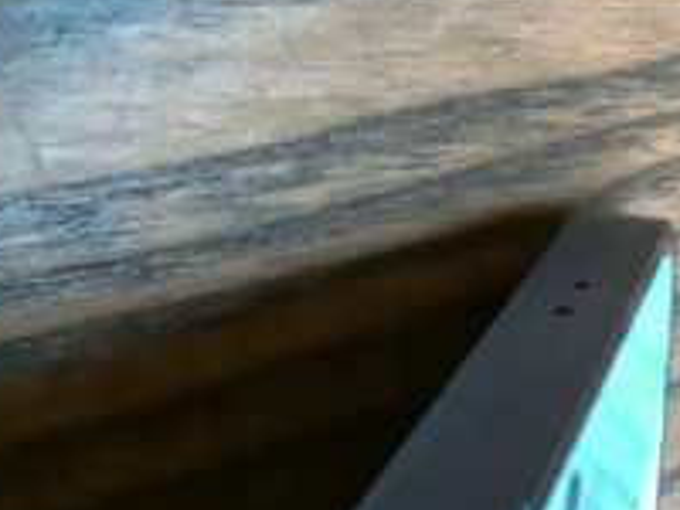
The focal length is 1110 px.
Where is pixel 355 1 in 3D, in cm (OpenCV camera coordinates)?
(0.1, -1.6, 7.5)

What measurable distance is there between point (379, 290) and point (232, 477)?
17 millimetres

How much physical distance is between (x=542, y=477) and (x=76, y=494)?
0.109 feet

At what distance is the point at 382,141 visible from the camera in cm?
7.9

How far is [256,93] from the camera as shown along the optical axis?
74 millimetres

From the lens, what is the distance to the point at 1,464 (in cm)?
7.3

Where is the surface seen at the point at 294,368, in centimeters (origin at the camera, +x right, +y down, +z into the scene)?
(-0.3, 0.8, 8.1)

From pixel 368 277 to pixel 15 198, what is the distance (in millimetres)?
25

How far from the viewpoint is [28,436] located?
0.241 ft

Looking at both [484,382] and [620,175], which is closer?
[484,382]

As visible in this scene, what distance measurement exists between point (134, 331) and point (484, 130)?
29 millimetres

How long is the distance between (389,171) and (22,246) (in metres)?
0.025

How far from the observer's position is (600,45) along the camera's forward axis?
0.085 m

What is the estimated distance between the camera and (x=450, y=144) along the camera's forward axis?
0.268 feet

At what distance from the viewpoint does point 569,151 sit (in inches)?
3.43

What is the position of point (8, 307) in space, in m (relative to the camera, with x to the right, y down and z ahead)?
(-0.019, 0.003, 0.071)

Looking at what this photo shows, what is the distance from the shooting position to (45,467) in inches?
2.93

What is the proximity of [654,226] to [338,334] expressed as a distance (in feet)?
0.089

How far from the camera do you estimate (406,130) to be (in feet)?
0.261
